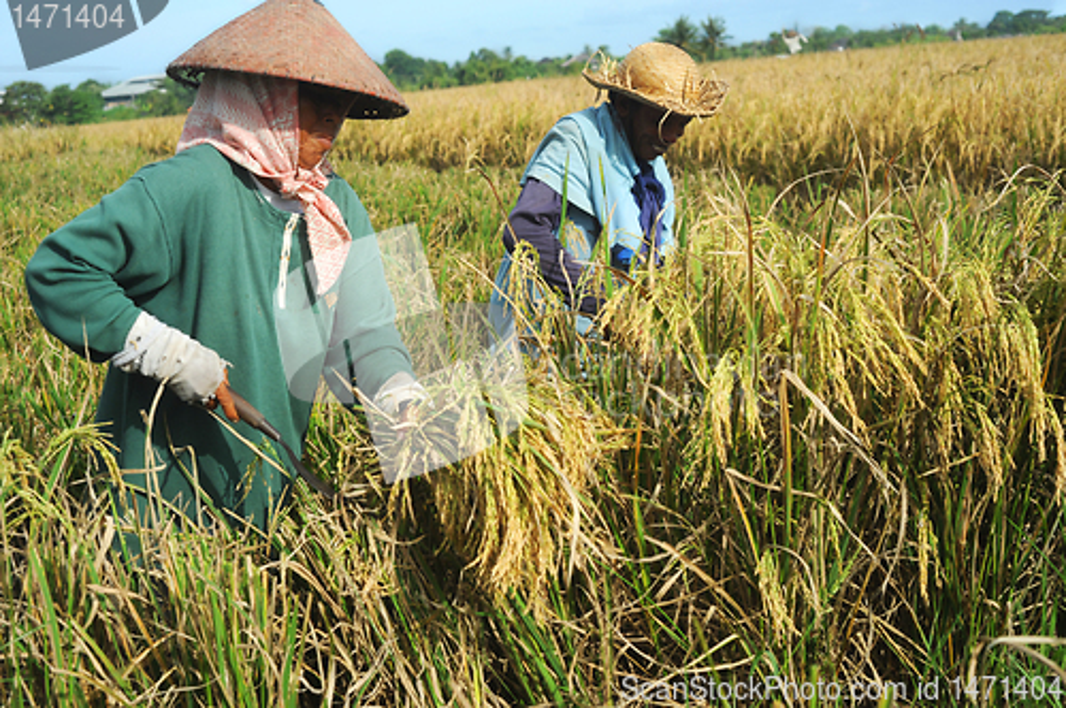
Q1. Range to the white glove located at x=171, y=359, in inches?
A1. 56.4 in

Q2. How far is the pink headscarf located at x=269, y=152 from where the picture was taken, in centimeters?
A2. 156.7 cm

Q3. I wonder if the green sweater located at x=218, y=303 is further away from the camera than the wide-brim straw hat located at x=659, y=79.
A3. no

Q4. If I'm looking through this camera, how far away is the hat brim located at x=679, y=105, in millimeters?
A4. 2212 mm

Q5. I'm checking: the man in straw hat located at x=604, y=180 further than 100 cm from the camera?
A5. yes

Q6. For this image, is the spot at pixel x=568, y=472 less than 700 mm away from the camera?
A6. no

